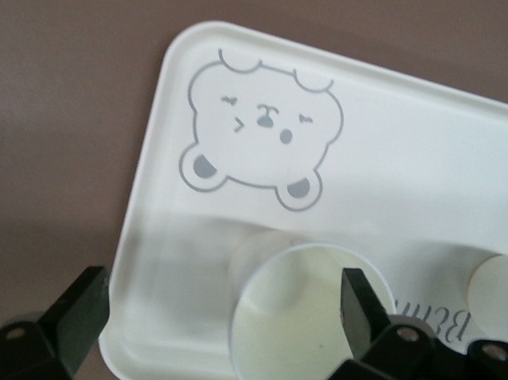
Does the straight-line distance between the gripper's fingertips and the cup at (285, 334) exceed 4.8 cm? yes
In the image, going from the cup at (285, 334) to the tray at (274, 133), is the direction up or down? up
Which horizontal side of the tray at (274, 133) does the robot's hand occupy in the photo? left
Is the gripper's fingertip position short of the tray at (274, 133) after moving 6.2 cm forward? yes
